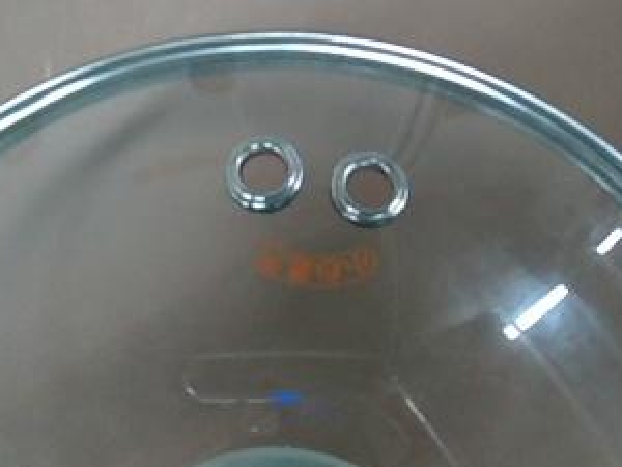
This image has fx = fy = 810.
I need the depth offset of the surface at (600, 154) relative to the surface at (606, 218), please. Around -7.7 cm, I think.
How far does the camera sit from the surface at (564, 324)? It's 27.8 cm away.
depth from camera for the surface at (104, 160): Maybe 27.8 cm.
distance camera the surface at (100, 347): Its depth is about 29.0 cm.
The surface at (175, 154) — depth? I'd say 28.2 cm.
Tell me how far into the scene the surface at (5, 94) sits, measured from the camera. Somewhere near 27.9 cm.
